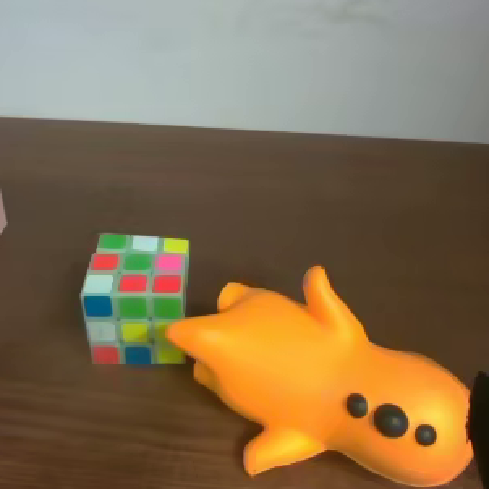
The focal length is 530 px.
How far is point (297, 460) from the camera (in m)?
0.257
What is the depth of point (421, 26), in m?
0.548
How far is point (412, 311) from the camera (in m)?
0.364
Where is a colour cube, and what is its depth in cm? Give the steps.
Position in the image: (135, 282)
Endpoints: (130, 363), (137, 235)
Span in pixels = sqrt((137 - 130)^2 + (363 - 235)^2) = 128 px
Actual span: about 7.7 cm
Distance = focal length * actual span / span in pixels = 530 * 7.7 / 128 = 31.9 cm
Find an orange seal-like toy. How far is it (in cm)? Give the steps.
Position in the image: (340, 394)
Endpoints: (255, 473), (367, 337)
Span in pixels = sqrt((367 - 255)^2 + (473 - 337)^2) = 176 px
Actual span: about 8.6 cm
Distance = focal length * actual span / span in pixels = 530 * 8.6 / 176 = 25.9 cm
